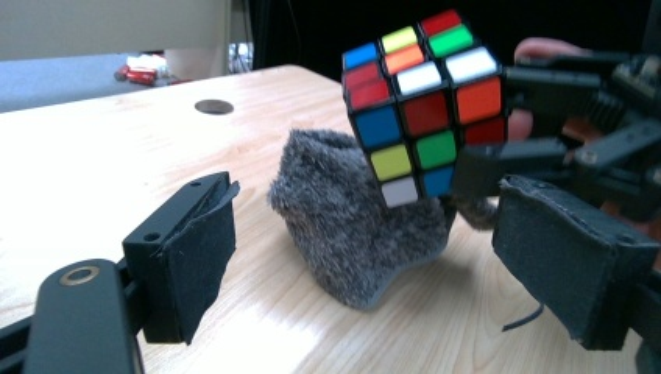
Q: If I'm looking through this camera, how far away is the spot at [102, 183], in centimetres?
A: 28.3 cm.
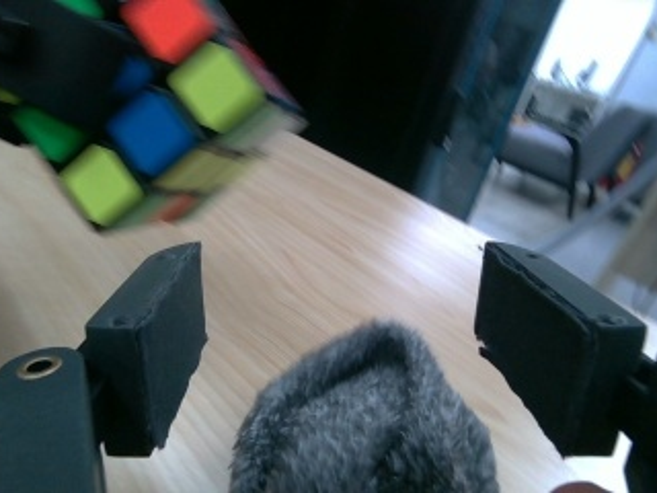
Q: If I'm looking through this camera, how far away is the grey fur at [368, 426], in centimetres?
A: 12.7 cm.
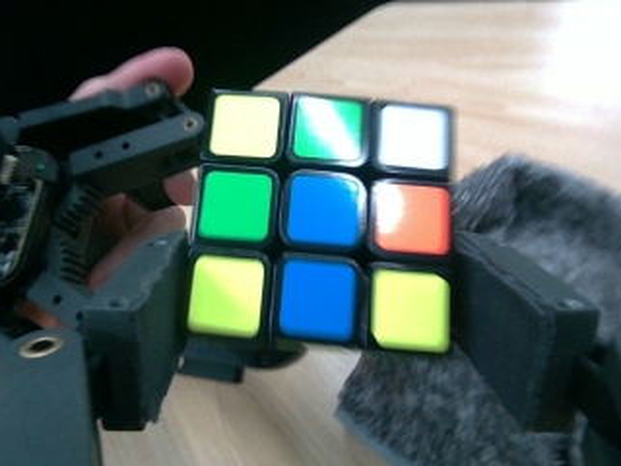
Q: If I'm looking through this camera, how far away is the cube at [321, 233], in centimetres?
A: 8.6 cm.
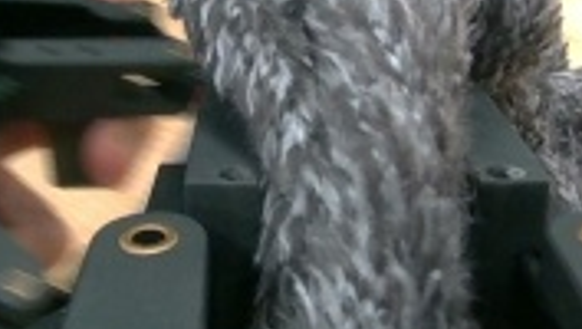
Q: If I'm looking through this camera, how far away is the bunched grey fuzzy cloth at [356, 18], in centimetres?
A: 7.5 cm.
